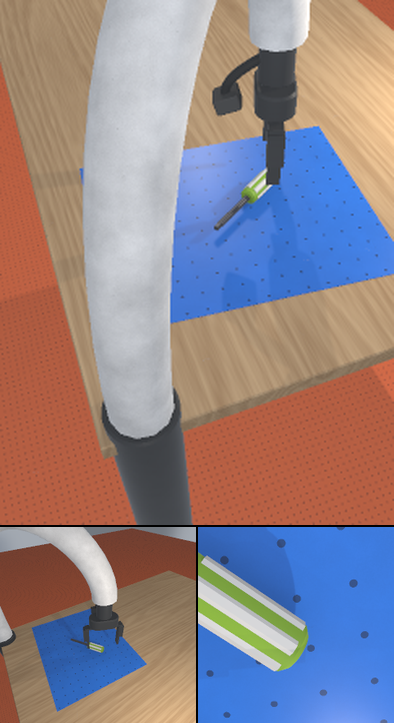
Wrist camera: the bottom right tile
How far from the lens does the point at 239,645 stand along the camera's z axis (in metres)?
0.128

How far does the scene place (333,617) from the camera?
0.503ft

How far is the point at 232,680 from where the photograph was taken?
0.540ft

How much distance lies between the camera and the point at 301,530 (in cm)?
13.6

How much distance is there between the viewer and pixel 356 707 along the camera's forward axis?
17.5 centimetres

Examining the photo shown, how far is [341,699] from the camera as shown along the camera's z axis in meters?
0.172

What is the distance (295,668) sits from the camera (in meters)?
0.164

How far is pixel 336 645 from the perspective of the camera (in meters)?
0.159

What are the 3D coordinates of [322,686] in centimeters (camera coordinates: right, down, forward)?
(1.4, 3.3, 16.9)

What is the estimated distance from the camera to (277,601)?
0.149m
